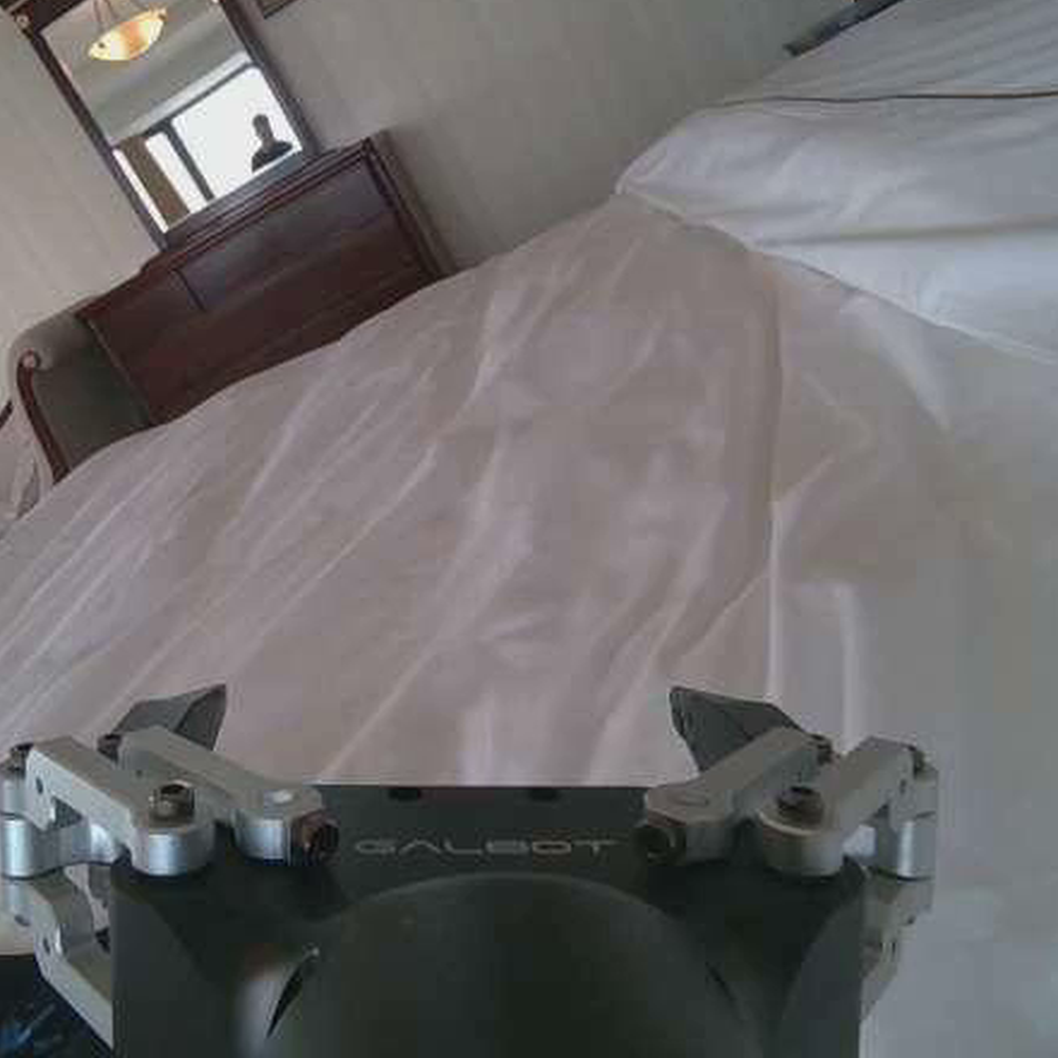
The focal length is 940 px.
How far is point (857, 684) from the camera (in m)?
0.33
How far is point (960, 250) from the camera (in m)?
0.51
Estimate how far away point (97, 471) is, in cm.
157.0
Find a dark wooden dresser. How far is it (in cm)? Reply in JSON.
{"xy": [286, 272], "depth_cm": 304.8}
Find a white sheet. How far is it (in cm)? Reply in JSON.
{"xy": [634, 459], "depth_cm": 59.7}
